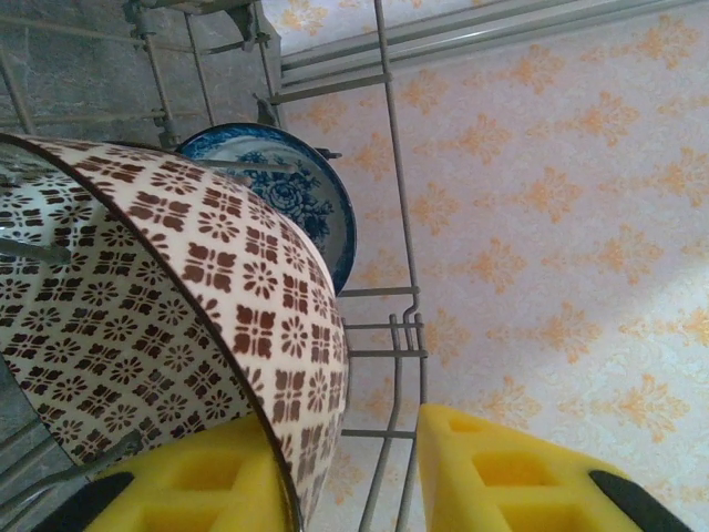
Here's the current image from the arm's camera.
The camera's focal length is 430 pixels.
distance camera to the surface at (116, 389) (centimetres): 14
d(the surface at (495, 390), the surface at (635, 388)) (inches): 5
